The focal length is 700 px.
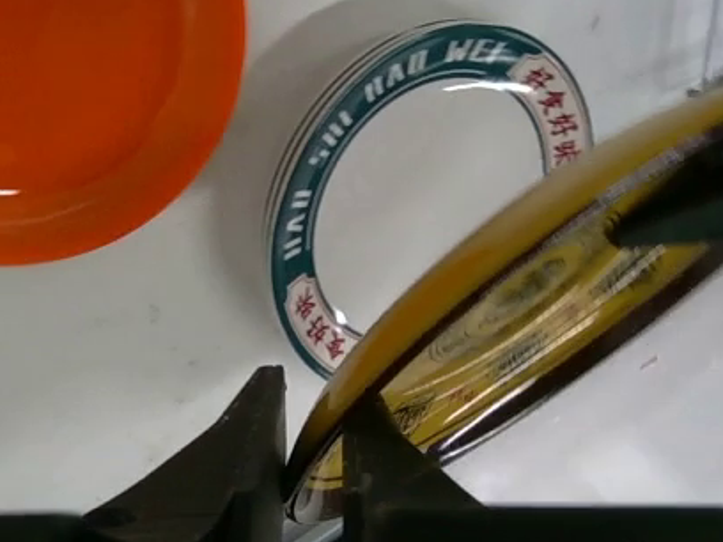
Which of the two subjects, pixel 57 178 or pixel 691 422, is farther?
pixel 691 422

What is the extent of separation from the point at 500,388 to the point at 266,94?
15.2cm

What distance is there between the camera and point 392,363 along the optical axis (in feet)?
0.392

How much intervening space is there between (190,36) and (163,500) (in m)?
0.195

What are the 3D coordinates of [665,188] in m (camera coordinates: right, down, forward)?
(0.068, -0.018, 0.158)

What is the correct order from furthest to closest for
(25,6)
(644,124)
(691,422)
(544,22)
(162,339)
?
1. (691,422)
2. (544,22)
3. (162,339)
4. (25,6)
5. (644,124)

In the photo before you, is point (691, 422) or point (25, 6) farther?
point (691, 422)

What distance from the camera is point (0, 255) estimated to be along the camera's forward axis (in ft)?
0.735

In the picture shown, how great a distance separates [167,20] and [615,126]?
0.262 metres

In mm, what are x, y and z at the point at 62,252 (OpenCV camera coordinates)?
(-102, -6, 233)

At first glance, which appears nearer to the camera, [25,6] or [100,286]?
[25,6]

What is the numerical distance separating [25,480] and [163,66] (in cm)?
18.9

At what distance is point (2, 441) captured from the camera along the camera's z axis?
0.925 feet

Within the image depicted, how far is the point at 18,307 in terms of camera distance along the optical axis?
26.3cm

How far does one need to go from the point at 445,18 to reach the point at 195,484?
269 millimetres

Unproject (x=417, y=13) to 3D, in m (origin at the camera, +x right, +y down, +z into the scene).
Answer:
(0.023, -0.109, 0.301)

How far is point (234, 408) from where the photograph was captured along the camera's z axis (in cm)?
11.7

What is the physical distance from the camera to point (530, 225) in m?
0.116

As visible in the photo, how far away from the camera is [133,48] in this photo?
235 mm

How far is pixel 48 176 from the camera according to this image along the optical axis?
0.771ft

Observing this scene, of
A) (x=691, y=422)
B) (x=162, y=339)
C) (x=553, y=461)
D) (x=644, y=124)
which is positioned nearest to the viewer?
(x=644, y=124)

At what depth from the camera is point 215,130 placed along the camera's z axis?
0.804 ft

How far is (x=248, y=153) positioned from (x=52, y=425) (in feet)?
0.474
